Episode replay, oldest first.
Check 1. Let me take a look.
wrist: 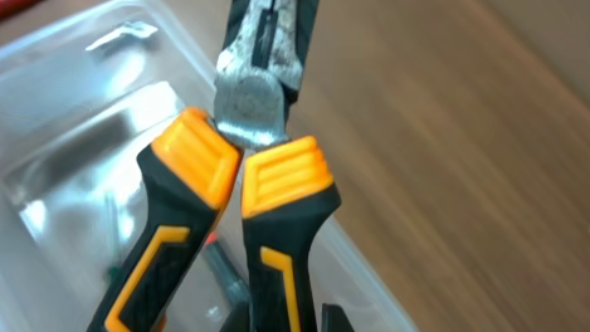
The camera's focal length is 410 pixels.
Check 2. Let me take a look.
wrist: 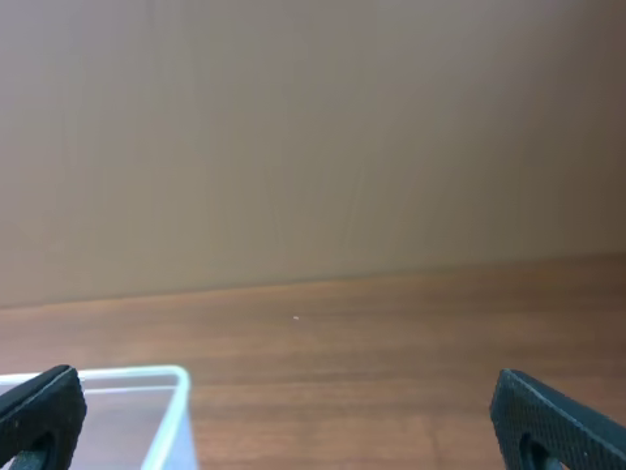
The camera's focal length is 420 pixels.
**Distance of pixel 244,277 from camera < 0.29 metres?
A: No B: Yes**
A

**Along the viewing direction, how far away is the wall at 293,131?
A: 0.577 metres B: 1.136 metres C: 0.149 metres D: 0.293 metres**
A

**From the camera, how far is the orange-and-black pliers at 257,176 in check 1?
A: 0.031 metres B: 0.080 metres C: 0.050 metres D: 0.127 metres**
B

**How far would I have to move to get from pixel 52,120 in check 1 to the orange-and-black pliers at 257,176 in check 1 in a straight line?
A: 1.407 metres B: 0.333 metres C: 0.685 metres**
B

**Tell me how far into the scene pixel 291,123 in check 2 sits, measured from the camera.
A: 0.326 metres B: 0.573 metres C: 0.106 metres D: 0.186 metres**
B

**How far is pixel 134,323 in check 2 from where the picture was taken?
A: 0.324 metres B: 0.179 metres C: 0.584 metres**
C

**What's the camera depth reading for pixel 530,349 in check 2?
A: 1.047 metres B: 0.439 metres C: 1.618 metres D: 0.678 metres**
B

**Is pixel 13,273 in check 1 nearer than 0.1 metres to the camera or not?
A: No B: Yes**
A

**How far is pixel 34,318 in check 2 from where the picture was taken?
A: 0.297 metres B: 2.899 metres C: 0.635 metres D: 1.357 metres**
C

